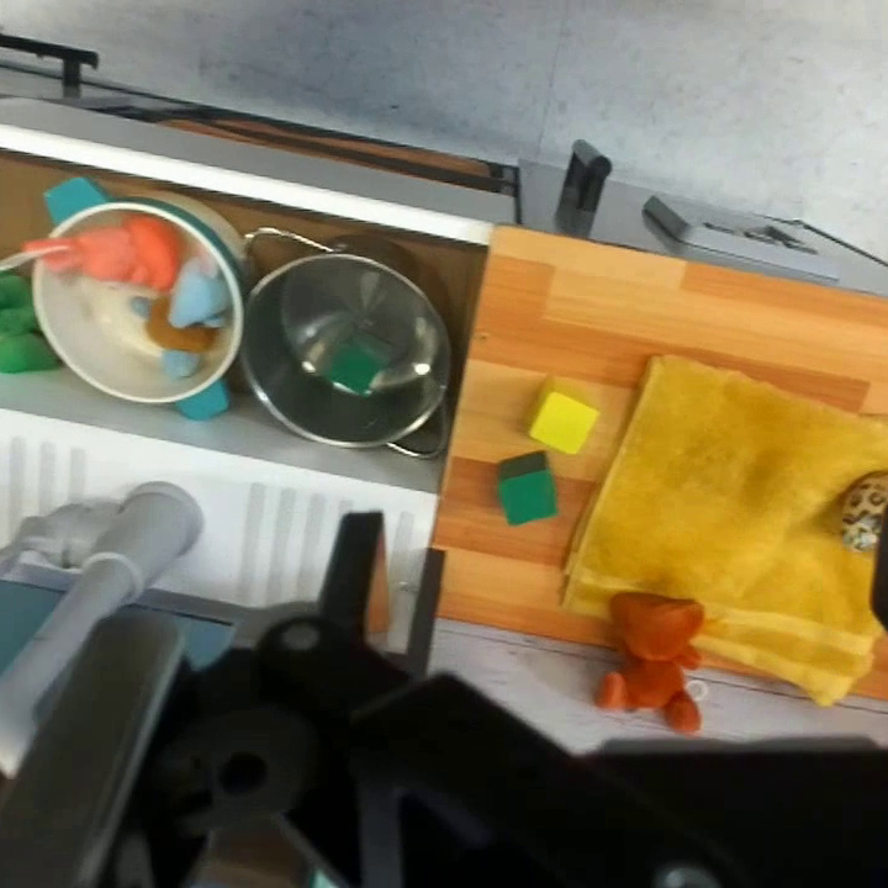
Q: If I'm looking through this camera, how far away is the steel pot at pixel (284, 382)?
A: That's 57.1 cm.
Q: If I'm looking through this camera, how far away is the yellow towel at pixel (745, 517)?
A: That's 52.5 cm.
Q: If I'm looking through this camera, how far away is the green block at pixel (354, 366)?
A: That's 59.6 cm.
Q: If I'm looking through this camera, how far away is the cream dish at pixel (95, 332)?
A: That's 59.2 cm.
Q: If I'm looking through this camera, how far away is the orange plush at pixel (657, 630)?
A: That's 52.0 cm.
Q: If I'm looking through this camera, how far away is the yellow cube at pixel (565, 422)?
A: That's 50.3 cm.
